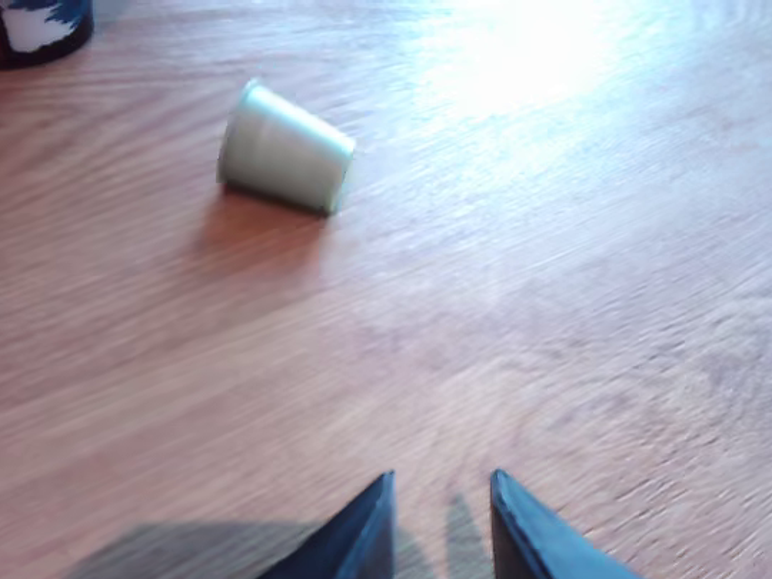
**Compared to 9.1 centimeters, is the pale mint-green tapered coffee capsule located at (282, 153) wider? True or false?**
false

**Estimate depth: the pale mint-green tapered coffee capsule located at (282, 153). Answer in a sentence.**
From where the picture was taken, the pale mint-green tapered coffee capsule located at (282, 153) is about 20.6 centimeters away.

